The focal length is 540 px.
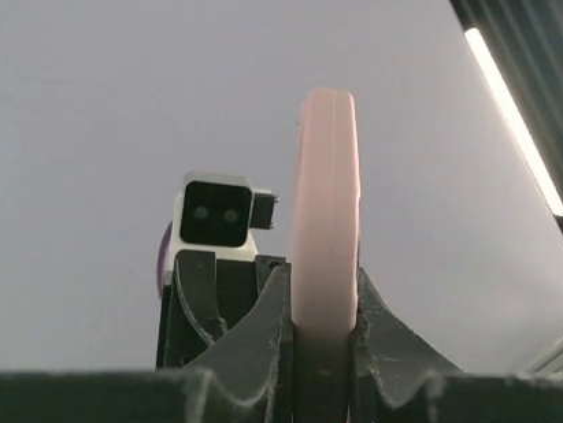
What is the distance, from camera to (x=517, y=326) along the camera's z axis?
92.6cm

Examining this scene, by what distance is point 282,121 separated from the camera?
0.823 m

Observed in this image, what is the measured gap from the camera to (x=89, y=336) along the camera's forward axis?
803 millimetres

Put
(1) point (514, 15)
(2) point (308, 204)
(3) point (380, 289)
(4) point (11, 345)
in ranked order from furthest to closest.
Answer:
1. (1) point (514, 15)
2. (3) point (380, 289)
3. (4) point (11, 345)
4. (2) point (308, 204)

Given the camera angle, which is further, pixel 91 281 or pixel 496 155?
pixel 496 155

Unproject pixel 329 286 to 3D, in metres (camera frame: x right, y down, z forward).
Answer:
(0.009, 0.014, 0.101)

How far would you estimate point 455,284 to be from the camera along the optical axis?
0.897 meters

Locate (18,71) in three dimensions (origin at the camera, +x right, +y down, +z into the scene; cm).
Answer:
(-35.6, -19.0, 75.7)

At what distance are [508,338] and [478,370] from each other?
0.079 m

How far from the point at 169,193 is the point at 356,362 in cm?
74.5

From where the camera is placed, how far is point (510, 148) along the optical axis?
89.7 centimetres

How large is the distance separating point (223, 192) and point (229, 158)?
1.575 ft

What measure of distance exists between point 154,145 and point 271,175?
178 mm

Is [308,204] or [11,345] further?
[11,345]

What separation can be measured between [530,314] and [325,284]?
95.5cm

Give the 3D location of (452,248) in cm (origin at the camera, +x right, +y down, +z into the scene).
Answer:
(29.2, 6.3, 89.1)

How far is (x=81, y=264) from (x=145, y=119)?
228 mm

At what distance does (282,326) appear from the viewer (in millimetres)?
99

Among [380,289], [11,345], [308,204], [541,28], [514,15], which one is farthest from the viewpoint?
[514,15]

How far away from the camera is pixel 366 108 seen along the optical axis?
84.5cm

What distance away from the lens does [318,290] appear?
0.101 m

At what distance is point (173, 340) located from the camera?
0.937 feet

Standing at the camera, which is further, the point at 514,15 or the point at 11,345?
the point at 514,15
